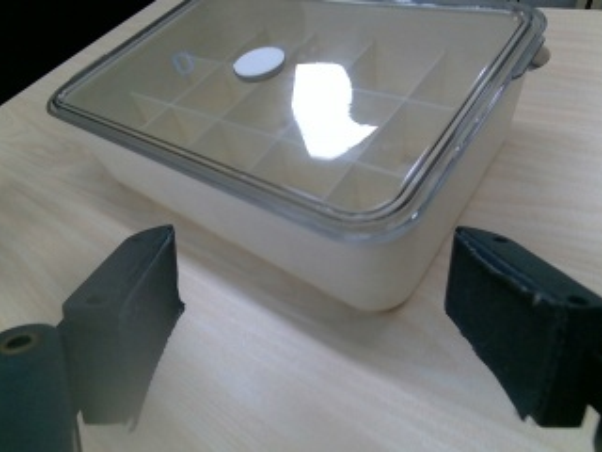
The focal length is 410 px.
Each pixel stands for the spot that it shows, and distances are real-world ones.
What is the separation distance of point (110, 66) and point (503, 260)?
0.344m

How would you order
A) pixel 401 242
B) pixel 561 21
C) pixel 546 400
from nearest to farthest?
1. pixel 546 400
2. pixel 401 242
3. pixel 561 21

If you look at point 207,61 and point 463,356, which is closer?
point 463,356

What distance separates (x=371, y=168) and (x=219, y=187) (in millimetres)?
89

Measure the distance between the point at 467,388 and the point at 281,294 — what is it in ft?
0.358

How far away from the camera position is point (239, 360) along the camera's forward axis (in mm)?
225

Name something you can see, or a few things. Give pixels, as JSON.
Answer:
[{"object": "box", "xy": [330, 249]}]

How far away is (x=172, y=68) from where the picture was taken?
36.8 cm

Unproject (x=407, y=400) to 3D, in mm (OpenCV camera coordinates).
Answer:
(50, 83, 198)

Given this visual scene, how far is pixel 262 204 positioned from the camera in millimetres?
184

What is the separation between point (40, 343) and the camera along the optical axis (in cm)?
6.0

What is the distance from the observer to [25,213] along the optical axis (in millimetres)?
350

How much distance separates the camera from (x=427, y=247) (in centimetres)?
21.3

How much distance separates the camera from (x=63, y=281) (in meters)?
0.289

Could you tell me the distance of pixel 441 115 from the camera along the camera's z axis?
258 mm

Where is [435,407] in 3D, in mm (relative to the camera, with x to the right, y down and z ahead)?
(62, 85, 194)

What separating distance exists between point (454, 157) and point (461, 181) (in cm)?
4.5

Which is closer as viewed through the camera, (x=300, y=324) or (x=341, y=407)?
(x=341, y=407)
